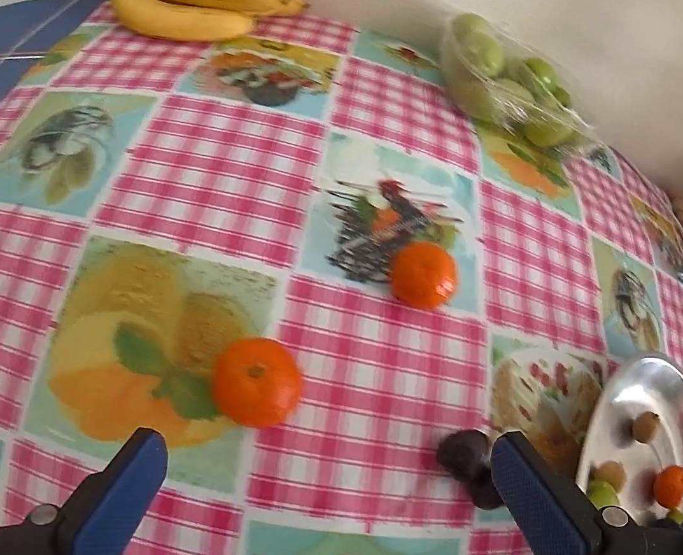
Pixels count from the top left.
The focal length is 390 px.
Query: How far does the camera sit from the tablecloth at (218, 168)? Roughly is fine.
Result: 23 cm
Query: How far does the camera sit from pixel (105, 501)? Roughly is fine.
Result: 6 cm
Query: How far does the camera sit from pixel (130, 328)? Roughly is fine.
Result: 18 cm
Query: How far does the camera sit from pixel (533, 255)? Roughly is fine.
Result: 27 cm
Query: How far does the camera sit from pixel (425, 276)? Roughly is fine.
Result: 20 cm
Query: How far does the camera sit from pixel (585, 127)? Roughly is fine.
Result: 31 cm
